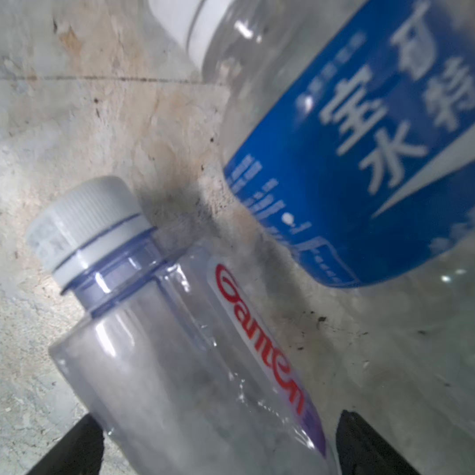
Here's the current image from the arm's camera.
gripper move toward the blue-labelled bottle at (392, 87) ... right by 33 millimeters, up by 89 millimeters, forward by 0 millimeters
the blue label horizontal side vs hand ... right
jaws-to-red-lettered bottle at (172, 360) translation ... left by 10 millimeters, up by 34 millimeters, back by 7 millimeters
